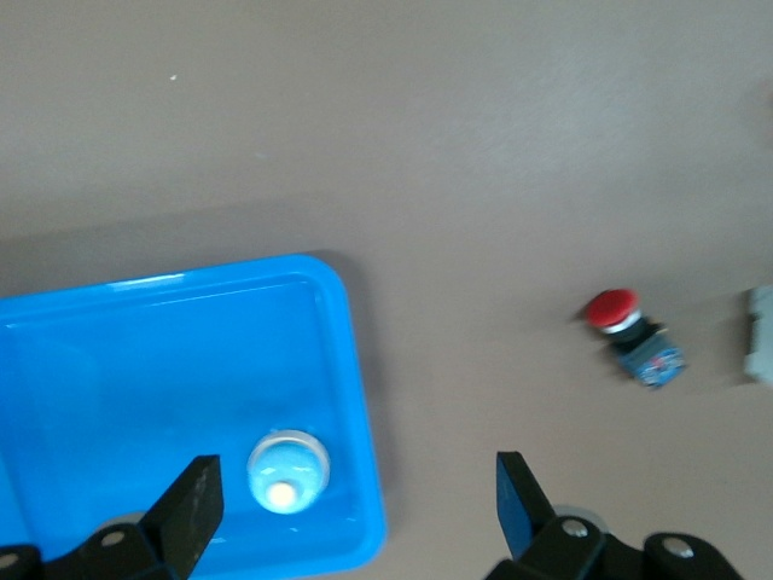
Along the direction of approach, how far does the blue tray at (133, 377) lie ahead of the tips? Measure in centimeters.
around 20.9 centimeters
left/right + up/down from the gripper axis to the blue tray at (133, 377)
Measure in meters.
left: 0.193 meters, then down: 0.033 meters
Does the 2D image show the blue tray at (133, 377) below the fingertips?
no
